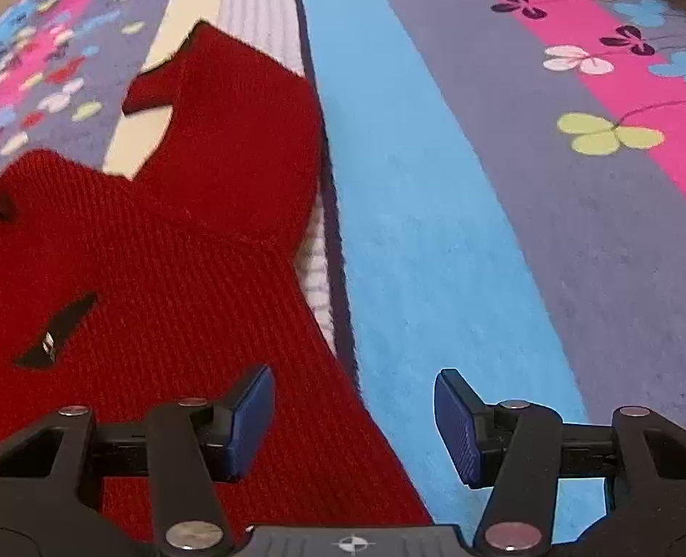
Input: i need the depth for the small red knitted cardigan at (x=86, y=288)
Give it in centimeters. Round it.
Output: 31
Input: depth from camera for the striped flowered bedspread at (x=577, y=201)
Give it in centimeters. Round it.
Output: 31
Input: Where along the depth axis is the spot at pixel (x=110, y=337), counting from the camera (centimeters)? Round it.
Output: 29
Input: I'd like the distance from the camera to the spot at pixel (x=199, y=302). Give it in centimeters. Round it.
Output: 28
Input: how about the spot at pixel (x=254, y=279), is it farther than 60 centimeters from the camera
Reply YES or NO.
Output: NO.
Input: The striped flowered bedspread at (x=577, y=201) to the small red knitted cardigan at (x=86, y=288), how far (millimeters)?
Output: 309
